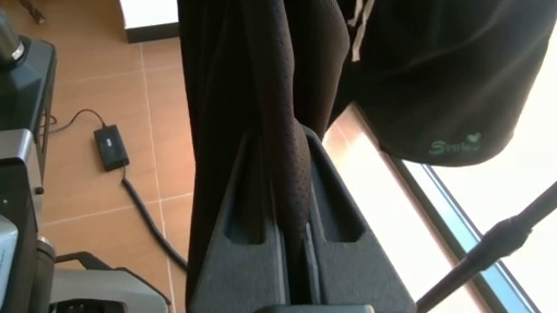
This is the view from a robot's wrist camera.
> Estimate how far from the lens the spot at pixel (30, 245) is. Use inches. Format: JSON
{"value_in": 15.5}
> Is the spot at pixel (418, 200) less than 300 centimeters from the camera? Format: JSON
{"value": true}
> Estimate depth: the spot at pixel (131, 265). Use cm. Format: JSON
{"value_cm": 114.1}
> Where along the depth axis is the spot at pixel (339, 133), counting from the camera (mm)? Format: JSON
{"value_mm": 1568}
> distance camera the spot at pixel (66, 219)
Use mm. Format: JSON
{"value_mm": 1220}
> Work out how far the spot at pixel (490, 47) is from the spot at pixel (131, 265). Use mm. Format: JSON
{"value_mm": 1136}
